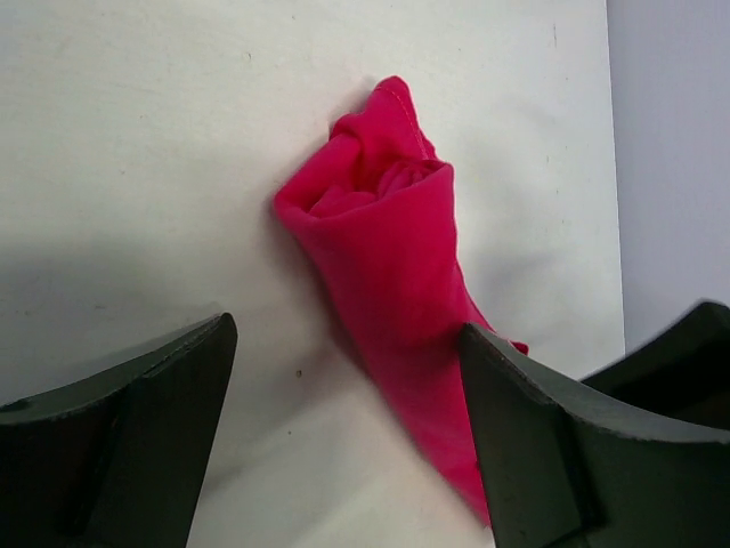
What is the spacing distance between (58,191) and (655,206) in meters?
0.762

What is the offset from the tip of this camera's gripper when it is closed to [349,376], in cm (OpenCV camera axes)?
(0.0, 2.7, 5.2)

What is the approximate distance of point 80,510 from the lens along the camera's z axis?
7.2 cm

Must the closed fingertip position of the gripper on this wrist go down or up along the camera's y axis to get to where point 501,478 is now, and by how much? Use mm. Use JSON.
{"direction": "down", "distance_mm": 29}

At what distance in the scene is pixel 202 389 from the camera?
0.121m

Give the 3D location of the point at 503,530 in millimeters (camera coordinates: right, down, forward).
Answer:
(32, 58, 102)

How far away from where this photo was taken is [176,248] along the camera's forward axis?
14.2 centimetres

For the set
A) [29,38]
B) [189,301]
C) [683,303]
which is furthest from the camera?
[683,303]

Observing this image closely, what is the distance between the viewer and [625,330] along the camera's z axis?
71.2 cm

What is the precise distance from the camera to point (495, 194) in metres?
0.322

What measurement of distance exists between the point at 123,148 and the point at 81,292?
0.043m

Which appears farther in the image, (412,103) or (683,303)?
(683,303)

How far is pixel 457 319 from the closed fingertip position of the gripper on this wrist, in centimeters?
4.2

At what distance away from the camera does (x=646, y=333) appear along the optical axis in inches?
27.29

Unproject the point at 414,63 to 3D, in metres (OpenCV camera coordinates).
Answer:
(0.028, -0.118, 0.246)

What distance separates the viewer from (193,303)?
146mm

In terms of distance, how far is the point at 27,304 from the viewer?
0.367ft

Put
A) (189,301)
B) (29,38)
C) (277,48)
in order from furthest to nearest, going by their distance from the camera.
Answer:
(277,48) → (189,301) → (29,38)

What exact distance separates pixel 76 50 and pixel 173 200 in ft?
0.153

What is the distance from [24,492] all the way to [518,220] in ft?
1.136

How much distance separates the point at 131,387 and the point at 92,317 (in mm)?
48

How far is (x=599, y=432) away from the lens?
0.062 meters

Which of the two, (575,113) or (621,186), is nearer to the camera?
(575,113)

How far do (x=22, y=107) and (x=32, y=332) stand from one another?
0.057 metres

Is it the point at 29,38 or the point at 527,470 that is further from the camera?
the point at 29,38

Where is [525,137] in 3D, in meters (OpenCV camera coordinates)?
(0.134, -0.116, 0.369)

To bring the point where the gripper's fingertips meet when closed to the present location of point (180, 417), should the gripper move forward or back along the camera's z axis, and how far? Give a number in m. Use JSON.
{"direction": "back", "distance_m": 0.042}
